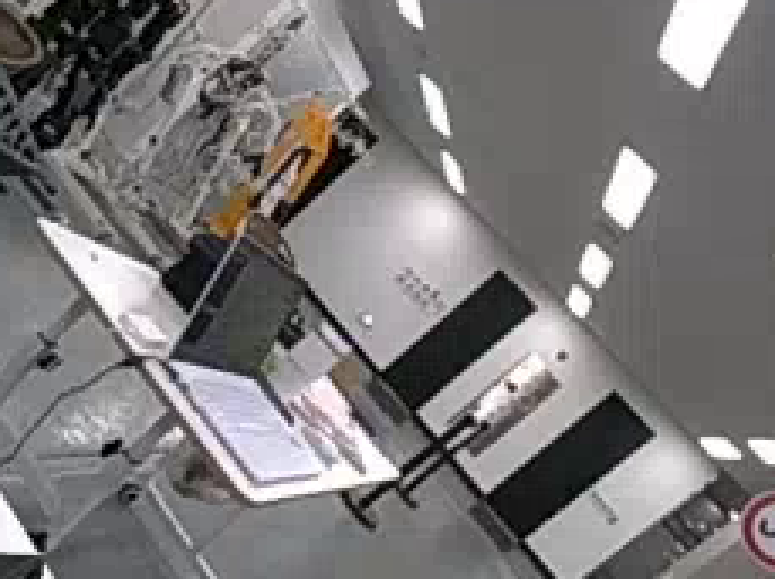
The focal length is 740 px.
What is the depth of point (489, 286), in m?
8.386
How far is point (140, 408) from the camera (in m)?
3.080
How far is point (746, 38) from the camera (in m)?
2.910
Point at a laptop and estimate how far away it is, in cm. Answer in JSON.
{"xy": [252, 292], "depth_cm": 125.9}
